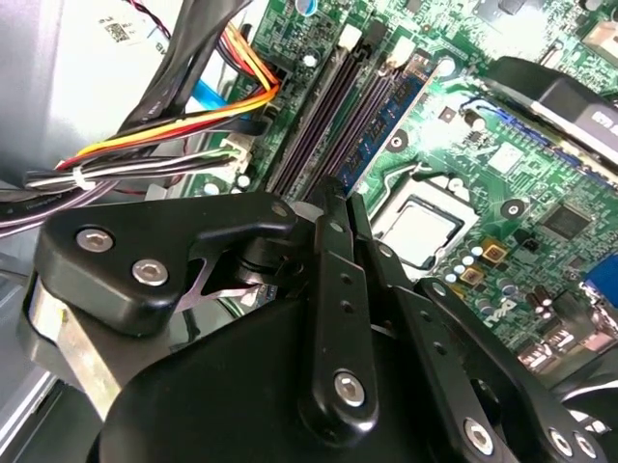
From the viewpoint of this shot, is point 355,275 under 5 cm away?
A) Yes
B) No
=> B
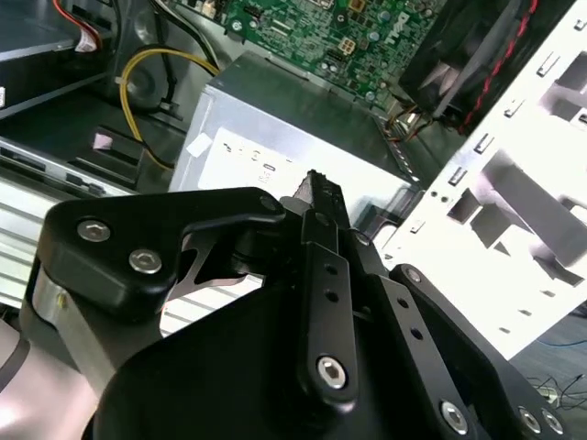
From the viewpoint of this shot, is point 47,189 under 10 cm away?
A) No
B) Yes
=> A
